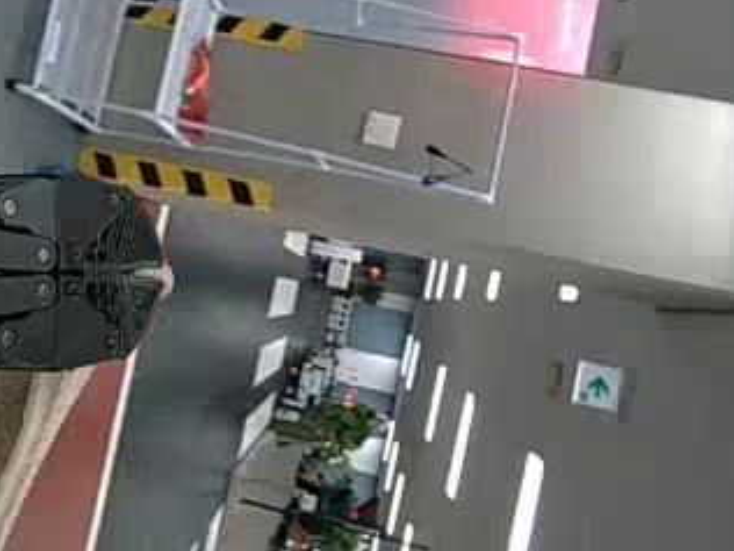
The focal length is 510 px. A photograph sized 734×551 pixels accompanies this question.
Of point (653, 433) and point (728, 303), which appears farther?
point (653, 433)

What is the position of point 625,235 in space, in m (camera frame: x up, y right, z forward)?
(0.140, 0.909, 1.839)

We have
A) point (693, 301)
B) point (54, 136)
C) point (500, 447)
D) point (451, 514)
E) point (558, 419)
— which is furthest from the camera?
point (451, 514)

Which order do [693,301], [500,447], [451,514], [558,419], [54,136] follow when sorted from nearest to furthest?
1. [54,136]
2. [693,301]
3. [558,419]
4. [500,447]
5. [451,514]

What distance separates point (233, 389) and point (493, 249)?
13.765 ft

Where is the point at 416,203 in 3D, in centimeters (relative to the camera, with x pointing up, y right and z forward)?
(26.4, 17.8, 185.9)

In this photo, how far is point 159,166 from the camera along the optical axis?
6.200ft

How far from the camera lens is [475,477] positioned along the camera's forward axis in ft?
17.450

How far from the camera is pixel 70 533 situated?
255.4 centimetres

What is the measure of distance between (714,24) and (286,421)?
7.729 metres

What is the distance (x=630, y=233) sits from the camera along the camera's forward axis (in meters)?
1.839

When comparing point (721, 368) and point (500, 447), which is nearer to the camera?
point (721, 368)

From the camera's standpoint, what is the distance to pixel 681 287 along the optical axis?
189.5 cm

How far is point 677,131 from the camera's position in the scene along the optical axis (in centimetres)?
186.5

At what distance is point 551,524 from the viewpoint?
3.324 meters

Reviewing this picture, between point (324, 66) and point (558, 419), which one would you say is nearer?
point (324, 66)

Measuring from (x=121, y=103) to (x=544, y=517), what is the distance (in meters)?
3.501

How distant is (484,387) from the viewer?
18.894 ft

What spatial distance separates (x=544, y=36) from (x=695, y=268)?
98.4cm

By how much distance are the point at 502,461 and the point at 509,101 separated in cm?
372.2

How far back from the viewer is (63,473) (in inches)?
93.43

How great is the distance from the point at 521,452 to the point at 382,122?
3.252m

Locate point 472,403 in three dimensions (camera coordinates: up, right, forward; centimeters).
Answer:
(-150.7, 123.0, 604.7)
